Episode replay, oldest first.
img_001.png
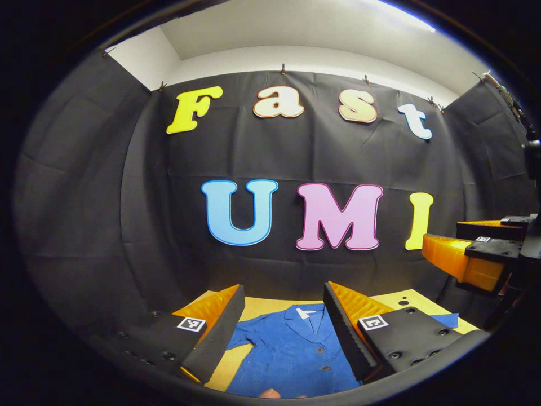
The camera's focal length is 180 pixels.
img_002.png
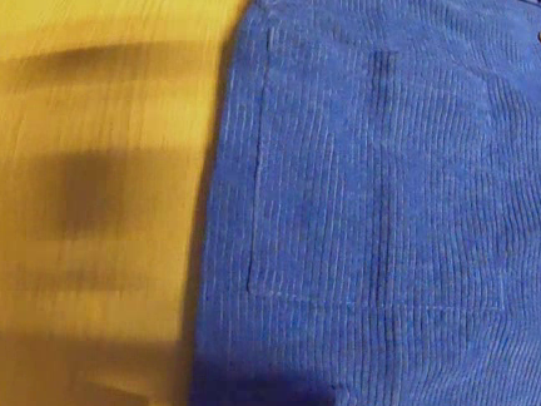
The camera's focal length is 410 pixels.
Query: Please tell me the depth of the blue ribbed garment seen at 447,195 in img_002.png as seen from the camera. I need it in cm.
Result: 17.0
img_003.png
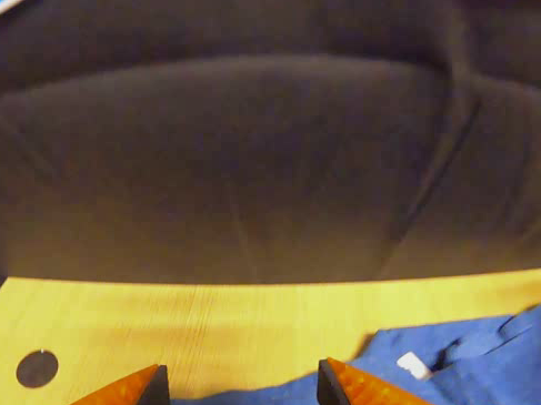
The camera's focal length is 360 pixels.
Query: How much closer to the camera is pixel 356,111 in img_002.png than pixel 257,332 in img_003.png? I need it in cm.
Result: 30.5
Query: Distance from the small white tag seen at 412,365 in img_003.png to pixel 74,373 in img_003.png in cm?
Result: 49.8
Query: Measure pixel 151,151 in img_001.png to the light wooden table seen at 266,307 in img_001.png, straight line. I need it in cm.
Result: 101.6
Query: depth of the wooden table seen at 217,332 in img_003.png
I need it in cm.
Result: 48.0
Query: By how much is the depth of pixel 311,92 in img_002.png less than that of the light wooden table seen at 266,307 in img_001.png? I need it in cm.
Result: 49.3
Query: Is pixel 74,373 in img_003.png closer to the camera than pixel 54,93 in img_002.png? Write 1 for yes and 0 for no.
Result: 0
